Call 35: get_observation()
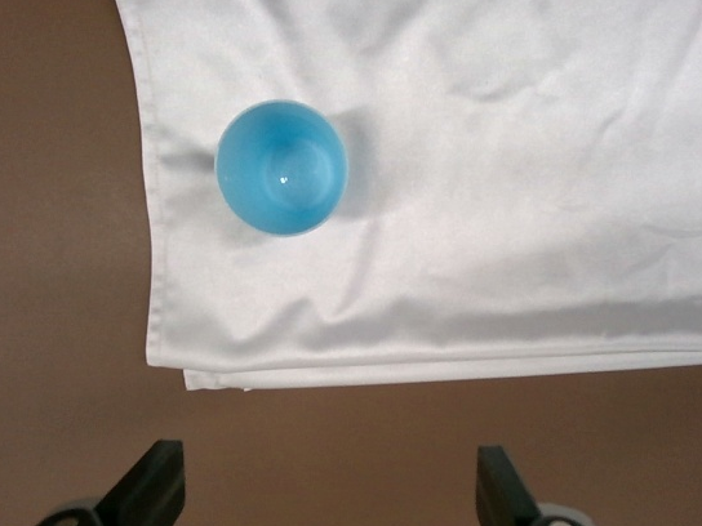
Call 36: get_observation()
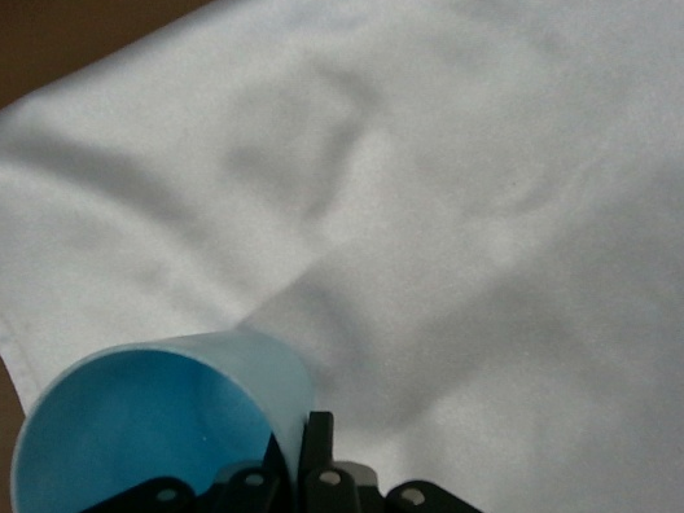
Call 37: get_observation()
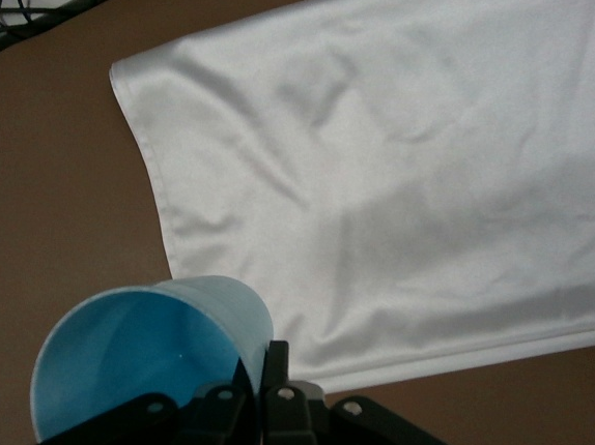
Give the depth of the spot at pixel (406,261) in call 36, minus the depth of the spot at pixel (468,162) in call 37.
-135mm

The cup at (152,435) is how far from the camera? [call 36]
about 179mm

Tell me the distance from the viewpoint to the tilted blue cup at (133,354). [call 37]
about 175mm

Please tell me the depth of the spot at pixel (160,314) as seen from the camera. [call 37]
about 193mm

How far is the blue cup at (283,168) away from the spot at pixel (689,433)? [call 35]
about 385mm

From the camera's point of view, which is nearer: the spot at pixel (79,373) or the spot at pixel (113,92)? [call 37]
the spot at pixel (79,373)

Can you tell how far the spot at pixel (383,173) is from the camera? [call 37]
about 361mm

